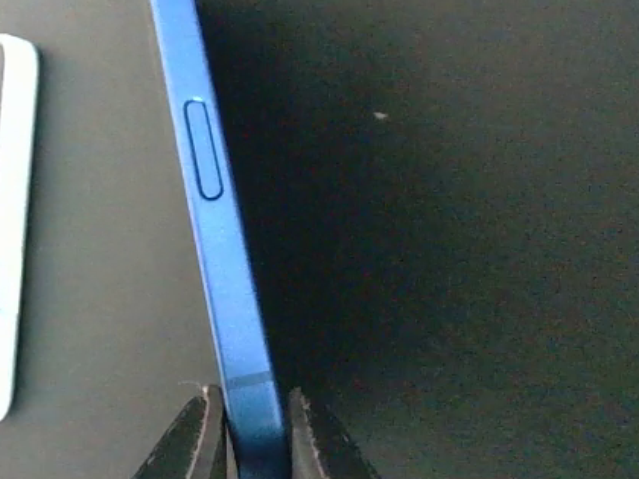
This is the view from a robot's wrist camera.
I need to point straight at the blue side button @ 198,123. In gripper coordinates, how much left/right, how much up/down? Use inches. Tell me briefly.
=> You'd move 0.3 in left and 1.8 in up.
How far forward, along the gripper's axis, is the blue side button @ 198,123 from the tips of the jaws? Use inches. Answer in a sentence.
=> Along where the gripper points, the separation between its tips and the blue side button @ 198,123 is 0.5 in.
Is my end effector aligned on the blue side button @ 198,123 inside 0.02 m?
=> no
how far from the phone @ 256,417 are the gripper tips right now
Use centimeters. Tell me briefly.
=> The phone @ 256,417 sits 1.6 cm from the gripper's fingertips.
